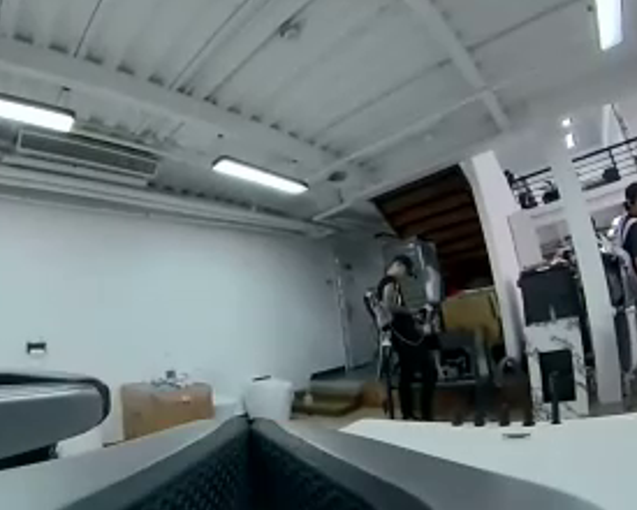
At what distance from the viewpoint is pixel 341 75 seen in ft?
8.050

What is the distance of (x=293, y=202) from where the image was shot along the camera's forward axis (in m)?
4.633

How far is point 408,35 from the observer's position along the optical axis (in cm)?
214.9

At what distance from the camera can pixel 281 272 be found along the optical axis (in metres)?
4.790

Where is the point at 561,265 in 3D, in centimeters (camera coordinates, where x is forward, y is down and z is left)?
(309.4, 10.8, -229.9)

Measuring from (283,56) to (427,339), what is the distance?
8.647 feet

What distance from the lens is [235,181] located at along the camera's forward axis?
381.3cm

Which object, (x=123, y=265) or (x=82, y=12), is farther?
(x=123, y=265)

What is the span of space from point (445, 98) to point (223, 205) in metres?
2.480

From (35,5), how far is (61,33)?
23.5 cm

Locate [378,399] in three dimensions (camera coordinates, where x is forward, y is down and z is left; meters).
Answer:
(3.956, 1.661, -0.723)

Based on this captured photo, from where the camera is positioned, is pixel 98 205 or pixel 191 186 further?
pixel 191 186

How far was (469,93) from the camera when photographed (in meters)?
2.793

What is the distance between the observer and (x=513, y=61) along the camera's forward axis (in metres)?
2.509

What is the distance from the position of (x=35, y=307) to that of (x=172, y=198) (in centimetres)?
165.6

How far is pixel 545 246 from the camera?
24.687ft

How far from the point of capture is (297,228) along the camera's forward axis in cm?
473.1

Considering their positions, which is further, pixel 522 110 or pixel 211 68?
pixel 522 110

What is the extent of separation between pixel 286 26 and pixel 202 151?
156.8 centimetres

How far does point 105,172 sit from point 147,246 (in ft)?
3.153

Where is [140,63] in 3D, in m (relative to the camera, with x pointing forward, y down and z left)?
(1.894, -1.248, 1.115)

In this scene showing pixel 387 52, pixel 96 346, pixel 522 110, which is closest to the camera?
pixel 387 52

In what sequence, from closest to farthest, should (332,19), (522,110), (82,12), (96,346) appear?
(82,12)
(332,19)
(96,346)
(522,110)
